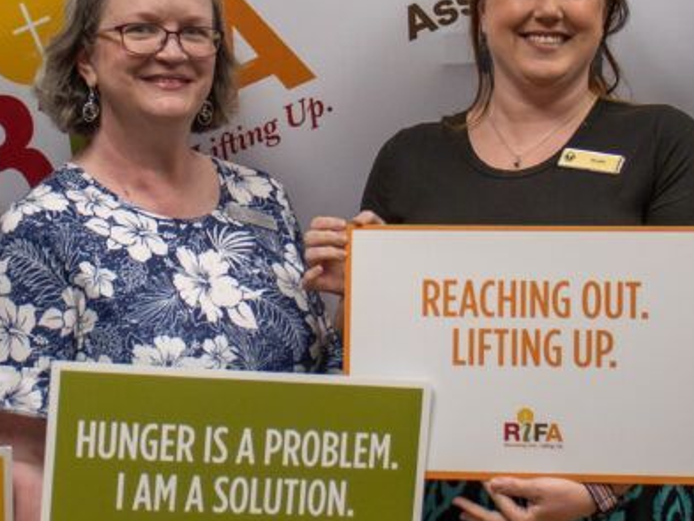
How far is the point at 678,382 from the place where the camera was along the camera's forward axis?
1837mm

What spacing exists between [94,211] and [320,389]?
1.38 ft

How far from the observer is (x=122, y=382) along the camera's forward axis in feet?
5.30

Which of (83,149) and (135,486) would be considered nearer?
(135,486)

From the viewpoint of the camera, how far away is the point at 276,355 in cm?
186

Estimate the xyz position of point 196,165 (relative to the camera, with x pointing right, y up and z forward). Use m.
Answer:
(-0.24, 0.15, 1.97)

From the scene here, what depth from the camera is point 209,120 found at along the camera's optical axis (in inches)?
84.2

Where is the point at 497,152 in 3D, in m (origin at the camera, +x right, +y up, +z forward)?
(0.23, 0.17, 2.03)

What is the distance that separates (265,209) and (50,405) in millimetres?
545

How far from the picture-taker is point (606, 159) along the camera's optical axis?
77.5 inches

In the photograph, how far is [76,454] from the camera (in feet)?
5.30

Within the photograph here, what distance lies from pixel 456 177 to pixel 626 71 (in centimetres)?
75

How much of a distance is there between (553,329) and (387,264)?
9.7 inches

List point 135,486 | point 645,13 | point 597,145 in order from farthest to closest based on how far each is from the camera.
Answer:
point 645,13 → point 597,145 → point 135,486

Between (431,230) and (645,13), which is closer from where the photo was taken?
(431,230)

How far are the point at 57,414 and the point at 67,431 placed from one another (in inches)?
1.1

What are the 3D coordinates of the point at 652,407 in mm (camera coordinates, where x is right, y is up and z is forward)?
(418, -201, 1837)

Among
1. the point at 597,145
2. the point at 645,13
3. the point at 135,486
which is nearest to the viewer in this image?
the point at 135,486

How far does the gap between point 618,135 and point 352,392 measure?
0.61 metres

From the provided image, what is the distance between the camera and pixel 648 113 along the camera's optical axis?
2023 mm

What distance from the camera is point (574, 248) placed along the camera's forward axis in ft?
5.95

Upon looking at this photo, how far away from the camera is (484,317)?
1.80 meters

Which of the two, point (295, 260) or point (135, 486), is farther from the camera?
point (295, 260)
